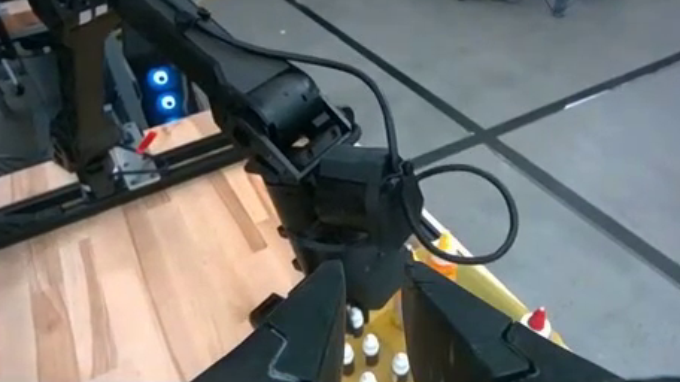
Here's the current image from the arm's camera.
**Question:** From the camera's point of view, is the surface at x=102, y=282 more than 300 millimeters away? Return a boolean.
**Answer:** true

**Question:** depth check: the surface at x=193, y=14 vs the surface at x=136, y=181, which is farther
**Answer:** the surface at x=136, y=181

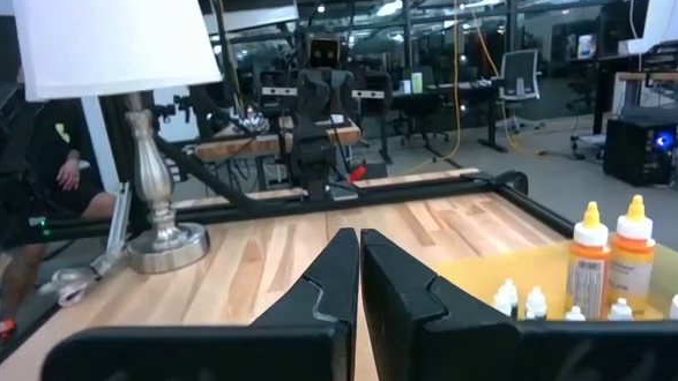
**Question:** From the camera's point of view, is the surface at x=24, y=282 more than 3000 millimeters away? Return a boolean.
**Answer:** false

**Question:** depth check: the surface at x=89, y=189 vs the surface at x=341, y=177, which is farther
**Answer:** the surface at x=89, y=189

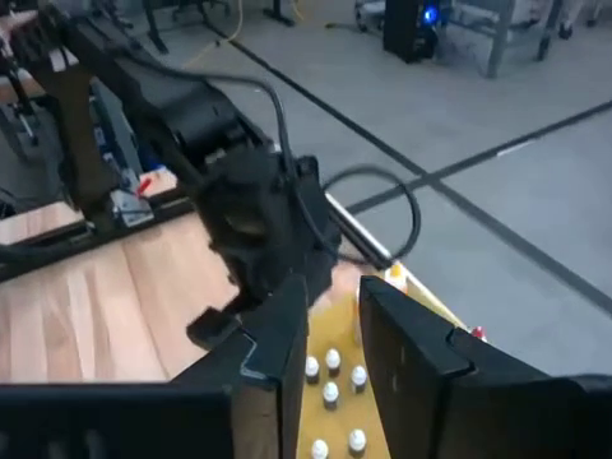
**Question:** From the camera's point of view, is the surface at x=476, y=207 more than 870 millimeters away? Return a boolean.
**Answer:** true

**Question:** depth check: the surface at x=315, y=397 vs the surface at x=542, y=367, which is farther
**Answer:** the surface at x=542, y=367

